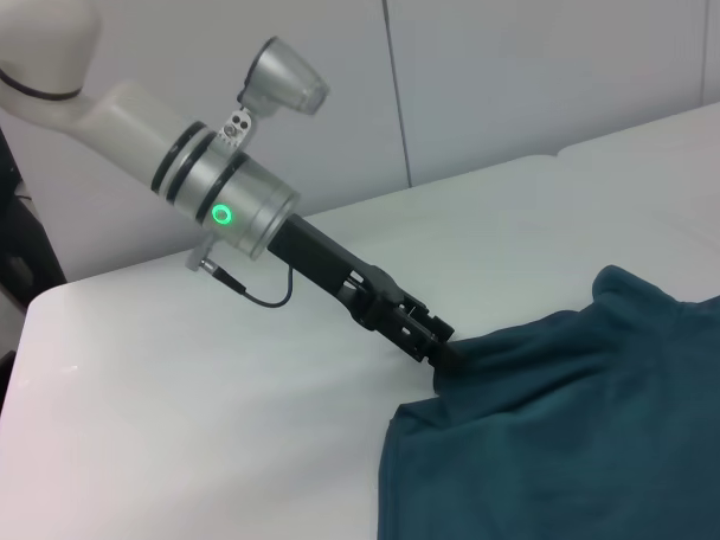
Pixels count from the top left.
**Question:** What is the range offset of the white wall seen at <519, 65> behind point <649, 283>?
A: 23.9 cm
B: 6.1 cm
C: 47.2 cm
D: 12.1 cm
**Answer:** A: 23.9 cm

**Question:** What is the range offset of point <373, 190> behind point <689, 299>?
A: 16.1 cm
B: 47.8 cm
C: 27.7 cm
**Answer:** C: 27.7 cm

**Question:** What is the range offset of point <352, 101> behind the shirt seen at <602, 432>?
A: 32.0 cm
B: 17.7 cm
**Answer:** A: 32.0 cm

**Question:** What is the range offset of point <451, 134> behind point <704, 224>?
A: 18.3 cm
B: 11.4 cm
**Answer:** A: 18.3 cm

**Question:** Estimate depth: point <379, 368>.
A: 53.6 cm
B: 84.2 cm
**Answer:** A: 53.6 cm

